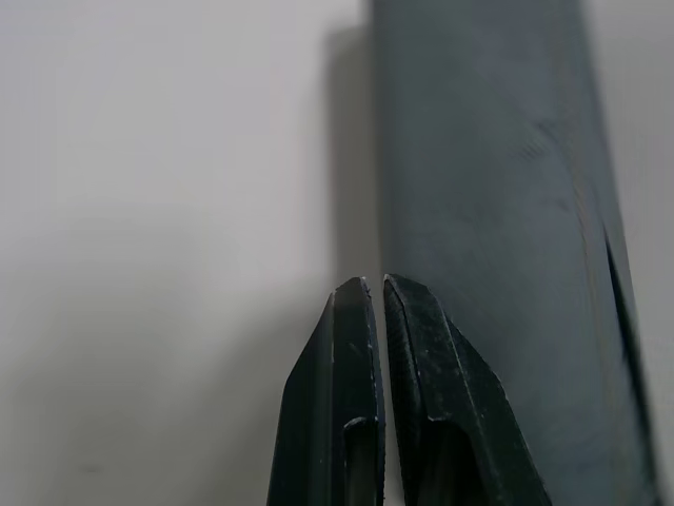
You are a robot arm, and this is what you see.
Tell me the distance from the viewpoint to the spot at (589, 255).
The spot at (589, 255) sits about 0.101 m away.
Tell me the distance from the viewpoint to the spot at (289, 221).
The spot at (289, 221) sits about 0.133 m away.
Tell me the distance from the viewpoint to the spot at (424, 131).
The spot at (424, 131) sits about 0.113 m away.
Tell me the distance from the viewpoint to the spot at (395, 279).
The spot at (395, 279) sits about 0.086 m away.
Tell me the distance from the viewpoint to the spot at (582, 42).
The spot at (582, 42) sits about 0.120 m away.
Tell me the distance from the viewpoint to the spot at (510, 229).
The spot at (510, 229) sits about 0.102 m away.
